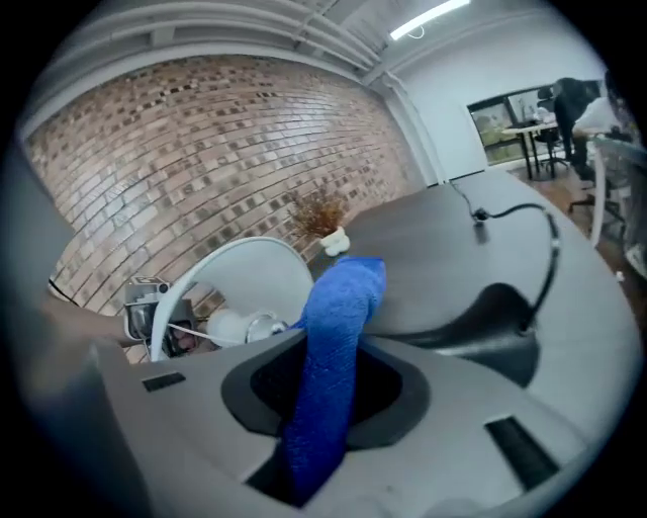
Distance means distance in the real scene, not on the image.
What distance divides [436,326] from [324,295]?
0.177 metres

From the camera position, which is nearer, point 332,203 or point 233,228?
point 332,203

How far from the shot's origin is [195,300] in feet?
1.536

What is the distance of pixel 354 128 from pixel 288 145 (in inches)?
36.42

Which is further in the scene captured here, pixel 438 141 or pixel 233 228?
pixel 438 141

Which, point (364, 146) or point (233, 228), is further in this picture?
point (364, 146)

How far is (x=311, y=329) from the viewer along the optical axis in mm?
91

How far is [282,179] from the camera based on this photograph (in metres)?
0.742

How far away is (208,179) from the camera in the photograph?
1.700 feet

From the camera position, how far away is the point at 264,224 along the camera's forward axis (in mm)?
672

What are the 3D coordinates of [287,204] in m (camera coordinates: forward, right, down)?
(0.754, -0.188, -0.269)

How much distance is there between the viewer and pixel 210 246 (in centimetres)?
52.2

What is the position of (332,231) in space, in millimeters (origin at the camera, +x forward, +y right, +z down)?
(517, 28, -88)

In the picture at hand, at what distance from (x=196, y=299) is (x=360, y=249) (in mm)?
637

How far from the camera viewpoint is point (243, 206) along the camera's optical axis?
61.3 centimetres

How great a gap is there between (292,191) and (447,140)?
10.654 feet

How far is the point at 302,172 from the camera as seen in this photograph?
2.710ft

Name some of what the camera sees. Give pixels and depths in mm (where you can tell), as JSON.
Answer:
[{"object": "shade", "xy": [253, 272]}, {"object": "cloth", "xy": [329, 363], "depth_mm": 81}]
